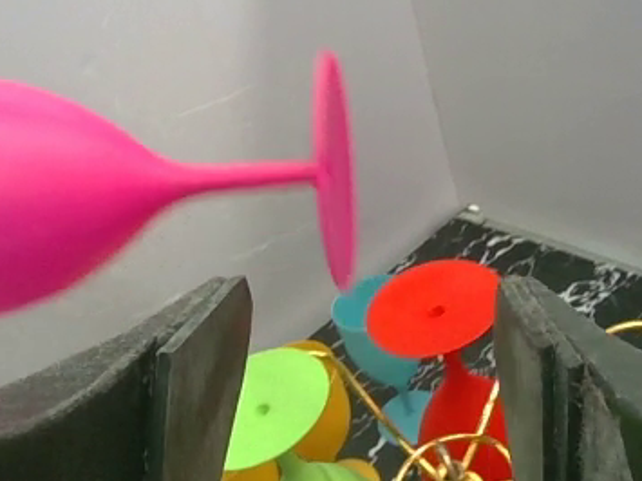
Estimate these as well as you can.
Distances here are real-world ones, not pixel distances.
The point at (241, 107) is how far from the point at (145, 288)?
About 229 mm.
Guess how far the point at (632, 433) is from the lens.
About 65 mm.
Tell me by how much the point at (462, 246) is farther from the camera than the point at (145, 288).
About 175 mm.
